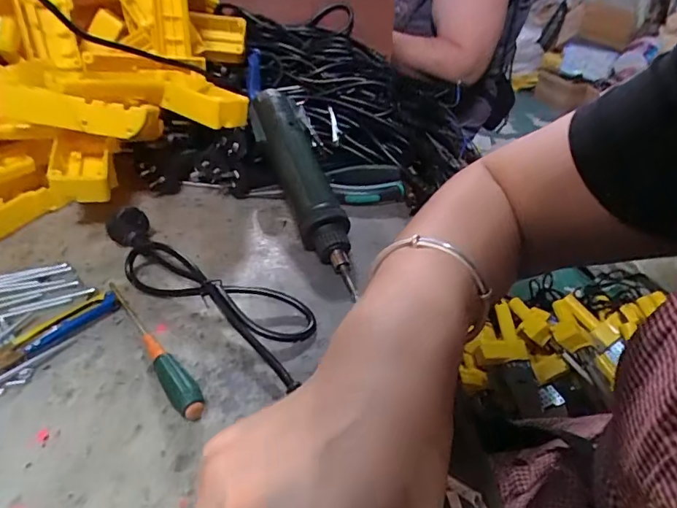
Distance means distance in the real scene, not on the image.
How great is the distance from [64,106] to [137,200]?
11.3 cm

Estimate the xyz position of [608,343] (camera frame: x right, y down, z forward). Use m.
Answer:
(0.652, 0.215, 1.170)

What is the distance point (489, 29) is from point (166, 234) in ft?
3.32

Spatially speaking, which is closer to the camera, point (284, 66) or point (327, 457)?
point (327, 457)

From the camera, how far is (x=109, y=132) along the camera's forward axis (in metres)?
0.40

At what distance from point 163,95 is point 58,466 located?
1.107 feet

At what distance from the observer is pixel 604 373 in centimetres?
110.3

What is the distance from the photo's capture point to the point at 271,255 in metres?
0.41

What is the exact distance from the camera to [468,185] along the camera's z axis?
1.114ft

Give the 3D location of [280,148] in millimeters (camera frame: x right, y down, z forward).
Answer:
(-56, -102, 470)

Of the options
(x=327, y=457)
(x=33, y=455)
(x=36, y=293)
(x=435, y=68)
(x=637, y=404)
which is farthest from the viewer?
(x=435, y=68)

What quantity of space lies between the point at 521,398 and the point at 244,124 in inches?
37.89

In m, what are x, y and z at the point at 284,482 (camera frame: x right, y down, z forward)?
(-0.016, 0.067, 0.142)

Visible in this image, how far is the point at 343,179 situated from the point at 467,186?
0.617 feet

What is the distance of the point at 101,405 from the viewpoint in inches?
11.36

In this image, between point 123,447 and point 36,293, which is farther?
point 36,293

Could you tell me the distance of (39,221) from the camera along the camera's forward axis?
0.44 meters

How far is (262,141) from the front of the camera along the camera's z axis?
18.37 inches

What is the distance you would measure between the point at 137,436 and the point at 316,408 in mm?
158

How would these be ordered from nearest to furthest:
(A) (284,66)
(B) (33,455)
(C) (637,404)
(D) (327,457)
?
(D) (327,457) < (C) (637,404) < (B) (33,455) < (A) (284,66)

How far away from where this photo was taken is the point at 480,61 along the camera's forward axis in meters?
1.12

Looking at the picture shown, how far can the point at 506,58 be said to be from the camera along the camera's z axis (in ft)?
4.17

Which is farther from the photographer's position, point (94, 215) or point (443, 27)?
point (443, 27)
